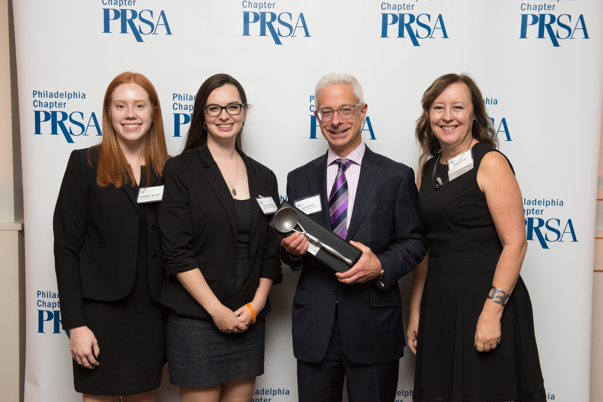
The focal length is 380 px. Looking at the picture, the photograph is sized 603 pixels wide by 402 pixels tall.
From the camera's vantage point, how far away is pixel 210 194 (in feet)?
5.23

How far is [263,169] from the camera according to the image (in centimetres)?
183

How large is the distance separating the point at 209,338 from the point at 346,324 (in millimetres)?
581

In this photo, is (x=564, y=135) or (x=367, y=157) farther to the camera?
(x=564, y=135)

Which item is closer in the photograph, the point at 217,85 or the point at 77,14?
the point at 217,85

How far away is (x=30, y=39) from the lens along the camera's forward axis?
7.03 feet

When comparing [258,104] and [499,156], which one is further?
[258,104]

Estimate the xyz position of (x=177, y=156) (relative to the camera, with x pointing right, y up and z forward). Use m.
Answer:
(-0.55, 0.20, 1.67)

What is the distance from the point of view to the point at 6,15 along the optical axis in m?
2.36

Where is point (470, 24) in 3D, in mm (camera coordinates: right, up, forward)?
(994, 1040, 2227)

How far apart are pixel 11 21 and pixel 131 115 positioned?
1.55 m

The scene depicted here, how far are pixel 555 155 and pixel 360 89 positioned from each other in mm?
1356

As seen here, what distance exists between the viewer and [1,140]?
2.35m

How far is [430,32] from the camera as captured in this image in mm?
2236

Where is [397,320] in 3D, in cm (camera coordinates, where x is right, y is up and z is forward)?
(42, -53, 167)

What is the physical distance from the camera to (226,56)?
2.21 meters

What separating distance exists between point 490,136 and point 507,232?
48 centimetres

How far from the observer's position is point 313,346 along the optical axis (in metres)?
1.62

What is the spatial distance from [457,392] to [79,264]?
1642 mm

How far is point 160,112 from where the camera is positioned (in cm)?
179

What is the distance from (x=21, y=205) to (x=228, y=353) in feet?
6.02
